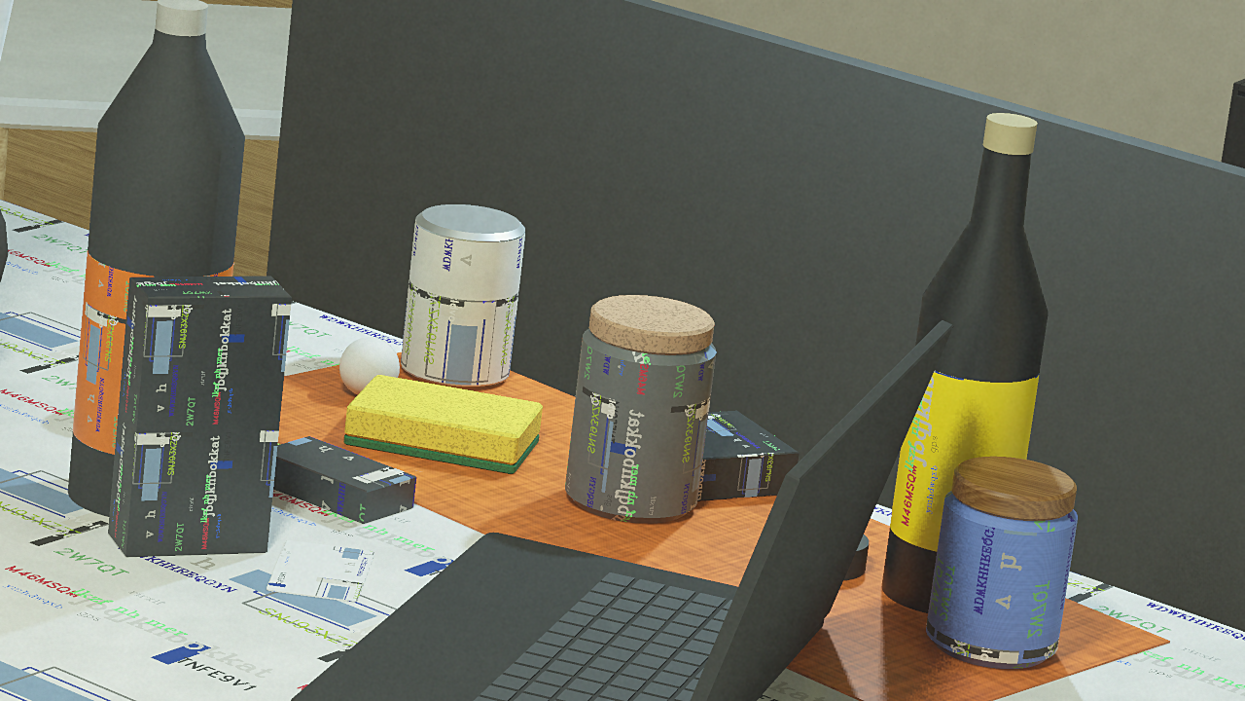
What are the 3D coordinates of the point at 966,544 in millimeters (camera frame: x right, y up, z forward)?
(200, -113, 2628)

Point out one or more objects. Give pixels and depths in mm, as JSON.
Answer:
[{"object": "jar", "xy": [1003, 563], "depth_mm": 2621}, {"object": "laptop", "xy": [638, 613], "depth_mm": 2632}]

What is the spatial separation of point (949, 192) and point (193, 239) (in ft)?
2.464

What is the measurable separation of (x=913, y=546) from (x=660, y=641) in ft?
0.668

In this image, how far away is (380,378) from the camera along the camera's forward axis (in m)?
2.944

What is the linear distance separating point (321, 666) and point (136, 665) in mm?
105

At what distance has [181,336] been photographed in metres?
2.627

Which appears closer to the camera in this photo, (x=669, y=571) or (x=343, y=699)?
(x=343, y=699)

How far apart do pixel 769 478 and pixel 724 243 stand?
1.665 ft

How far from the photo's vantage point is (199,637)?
2554 millimetres

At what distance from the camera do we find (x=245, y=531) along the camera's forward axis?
2.683 m

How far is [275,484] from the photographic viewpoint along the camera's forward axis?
2798 millimetres

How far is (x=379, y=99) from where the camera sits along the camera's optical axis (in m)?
3.542

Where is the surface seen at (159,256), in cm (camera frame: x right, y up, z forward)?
(-27.4, 5.6, 266.9)

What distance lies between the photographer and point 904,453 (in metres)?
2.718

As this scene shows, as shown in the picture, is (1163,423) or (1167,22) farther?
(1167,22)

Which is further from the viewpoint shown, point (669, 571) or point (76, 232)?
point (76, 232)

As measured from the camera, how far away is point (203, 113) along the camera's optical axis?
2.660 m
